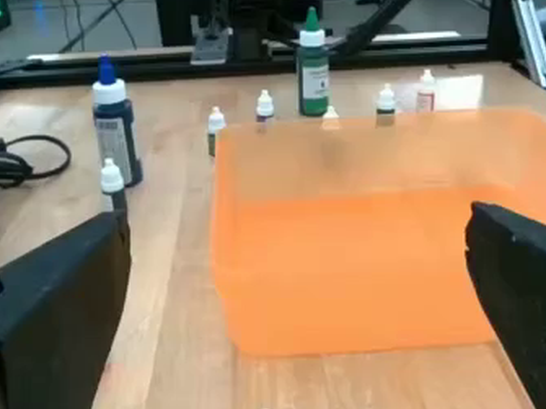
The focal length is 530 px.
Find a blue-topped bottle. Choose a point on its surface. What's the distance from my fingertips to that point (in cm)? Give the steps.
Where the fingertips would meet: at (294, 219), depth ≈ 11.0 cm
Blue-topped bottle: at (113, 106), depth ≈ 44.7 cm
Forward = object depth - fingertip depth = 44.7 - 11.0 = 33.7 cm
Right of the fingertips ≈ -12.2 cm
Down from the fingertips ≈ -3.6 cm
Straight-line distance = √(forward² + right² + down²) = √(33.7² + (-12.2)² + (-3.6)²) = 36.0 cm
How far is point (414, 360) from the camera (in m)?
0.281
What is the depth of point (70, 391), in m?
0.079
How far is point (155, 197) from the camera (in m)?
0.451
